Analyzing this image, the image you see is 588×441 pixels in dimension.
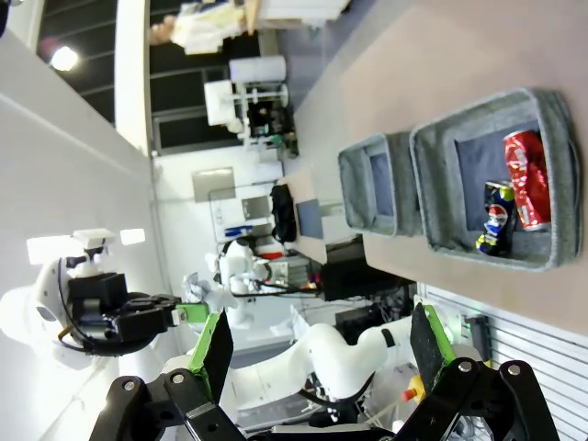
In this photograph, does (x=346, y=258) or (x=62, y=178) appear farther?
(x=62, y=178)

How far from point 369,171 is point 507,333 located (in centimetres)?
55.2

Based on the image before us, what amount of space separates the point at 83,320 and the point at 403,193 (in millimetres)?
593

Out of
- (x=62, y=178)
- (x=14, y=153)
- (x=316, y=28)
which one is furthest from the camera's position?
(x=316, y=28)

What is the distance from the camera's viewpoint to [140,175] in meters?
5.11

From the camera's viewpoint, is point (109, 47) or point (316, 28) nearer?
point (316, 28)

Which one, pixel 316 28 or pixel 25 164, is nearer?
pixel 25 164

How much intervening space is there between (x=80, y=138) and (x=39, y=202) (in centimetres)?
116.5

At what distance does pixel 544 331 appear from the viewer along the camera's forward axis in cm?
52.2

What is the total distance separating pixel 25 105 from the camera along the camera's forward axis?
1.75 meters

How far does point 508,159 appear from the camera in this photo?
38.1 centimetres

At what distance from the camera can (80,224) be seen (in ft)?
8.69

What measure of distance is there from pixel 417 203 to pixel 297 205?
174.2 cm

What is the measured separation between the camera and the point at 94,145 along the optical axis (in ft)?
10.59

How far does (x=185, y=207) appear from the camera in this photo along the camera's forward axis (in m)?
5.88

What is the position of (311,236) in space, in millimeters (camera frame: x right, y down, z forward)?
(129, 40, 2161)

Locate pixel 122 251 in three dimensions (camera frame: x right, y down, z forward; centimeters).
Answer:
(-206.7, 25.5, 377.3)

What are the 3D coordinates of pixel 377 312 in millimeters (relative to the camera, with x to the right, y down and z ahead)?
(754, 729, 2862)

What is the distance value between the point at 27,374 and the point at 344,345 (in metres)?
1.81

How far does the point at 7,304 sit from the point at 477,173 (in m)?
0.77

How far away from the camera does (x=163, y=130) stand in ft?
19.46

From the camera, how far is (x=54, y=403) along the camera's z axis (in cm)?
153.1

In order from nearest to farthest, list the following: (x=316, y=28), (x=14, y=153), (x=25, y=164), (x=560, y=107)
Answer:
1. (x=560, y=107)
2. (x=14, y=153)
3. (x=25, y=164)
4. (x=316, y=28)
